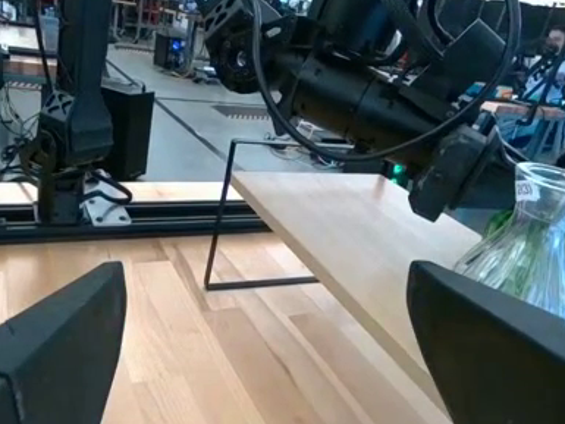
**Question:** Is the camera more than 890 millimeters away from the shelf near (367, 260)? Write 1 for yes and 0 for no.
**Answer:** 0

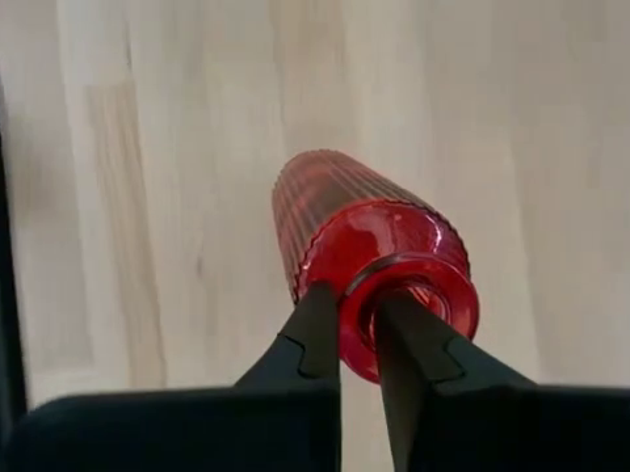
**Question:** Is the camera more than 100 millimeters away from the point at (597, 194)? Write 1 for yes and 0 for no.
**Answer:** 1

